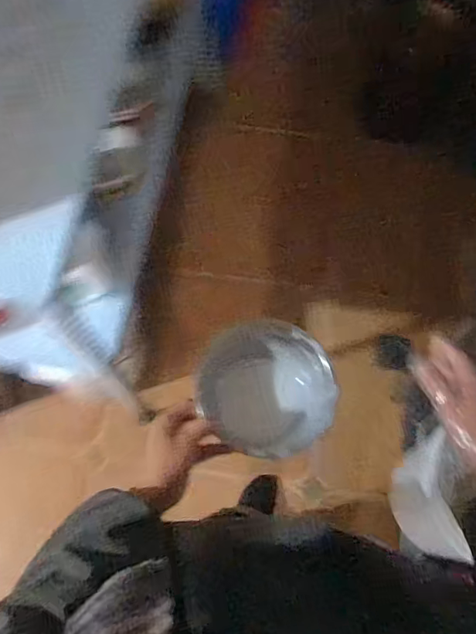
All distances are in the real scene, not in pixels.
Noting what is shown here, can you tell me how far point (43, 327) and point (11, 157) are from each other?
372 millimetres

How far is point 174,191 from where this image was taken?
5.254ft

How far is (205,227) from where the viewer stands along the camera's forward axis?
1650 millimetres

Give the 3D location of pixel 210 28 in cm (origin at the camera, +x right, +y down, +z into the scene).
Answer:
(-7.3, -76.5, 145.2)

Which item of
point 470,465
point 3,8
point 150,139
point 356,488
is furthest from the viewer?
point 356,488

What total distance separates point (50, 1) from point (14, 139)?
27.7cm

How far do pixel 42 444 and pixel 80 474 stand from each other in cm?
14.1

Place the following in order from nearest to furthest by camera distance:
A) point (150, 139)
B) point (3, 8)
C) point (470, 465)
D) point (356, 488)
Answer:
point (470, 465), point (3, 8), point (150, 139), point (356, 488)

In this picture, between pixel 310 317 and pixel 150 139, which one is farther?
pixel 310 317

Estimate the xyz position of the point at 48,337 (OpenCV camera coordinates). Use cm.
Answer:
(-44.1, 4.9, 125.5)

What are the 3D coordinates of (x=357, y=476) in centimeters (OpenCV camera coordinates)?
(35.5, 47.5, 158.3)

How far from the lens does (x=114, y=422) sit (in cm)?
152.2

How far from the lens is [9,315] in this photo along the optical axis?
119.1 cm

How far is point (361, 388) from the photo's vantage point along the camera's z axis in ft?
5.381

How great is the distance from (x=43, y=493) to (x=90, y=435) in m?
0.212

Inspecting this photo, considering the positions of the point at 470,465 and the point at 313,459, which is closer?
the point at 470,465

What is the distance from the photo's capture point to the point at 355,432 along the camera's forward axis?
1616 millimetres

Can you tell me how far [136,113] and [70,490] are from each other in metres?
1.022

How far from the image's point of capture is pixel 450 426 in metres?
0.552

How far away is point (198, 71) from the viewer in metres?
1.501

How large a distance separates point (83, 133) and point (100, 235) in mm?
222

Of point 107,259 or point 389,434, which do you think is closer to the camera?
point 107,259

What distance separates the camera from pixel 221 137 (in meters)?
1.617
